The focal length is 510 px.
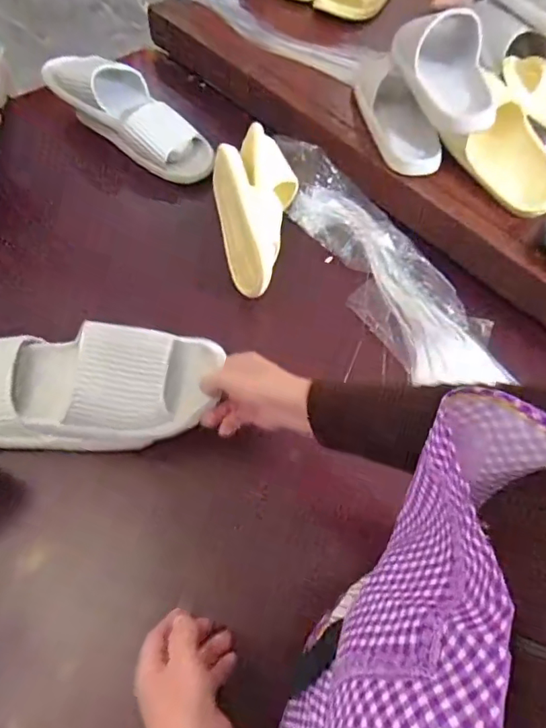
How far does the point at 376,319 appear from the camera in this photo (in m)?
0.68

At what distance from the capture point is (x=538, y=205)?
27.13 inches

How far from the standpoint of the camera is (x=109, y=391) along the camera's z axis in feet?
1.77

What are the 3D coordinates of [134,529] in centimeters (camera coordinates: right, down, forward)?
(-16.2, 19.3, 59.2)

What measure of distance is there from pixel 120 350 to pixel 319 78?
60.4cm

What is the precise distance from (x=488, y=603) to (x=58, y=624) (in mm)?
472

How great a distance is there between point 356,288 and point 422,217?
149mm

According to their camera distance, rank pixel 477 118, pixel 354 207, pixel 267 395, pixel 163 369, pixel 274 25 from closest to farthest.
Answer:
pixel 267 395, pixel 163 369, pixel 477 118, pixel 354 207, pixel 274 25

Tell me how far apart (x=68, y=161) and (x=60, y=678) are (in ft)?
2.13

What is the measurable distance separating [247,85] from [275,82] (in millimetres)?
54

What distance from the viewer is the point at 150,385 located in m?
0.55

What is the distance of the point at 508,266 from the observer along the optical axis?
27.06 inches

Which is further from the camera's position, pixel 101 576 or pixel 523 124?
pixel 523 124

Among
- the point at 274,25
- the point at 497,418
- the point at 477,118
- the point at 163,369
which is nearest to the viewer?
the point at 497,418

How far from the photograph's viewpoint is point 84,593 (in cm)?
54.3

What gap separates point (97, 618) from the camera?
0.54m

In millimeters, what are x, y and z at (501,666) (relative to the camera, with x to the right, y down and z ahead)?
(80, 106, 178)

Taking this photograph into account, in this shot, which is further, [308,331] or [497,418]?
[308,331]

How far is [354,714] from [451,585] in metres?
0.07

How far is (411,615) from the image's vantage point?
0.24 m

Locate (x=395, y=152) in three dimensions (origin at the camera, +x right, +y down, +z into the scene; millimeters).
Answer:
(172, -296, 709)

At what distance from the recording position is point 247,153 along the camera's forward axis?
704 millimetres

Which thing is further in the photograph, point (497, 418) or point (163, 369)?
point (163, 369)
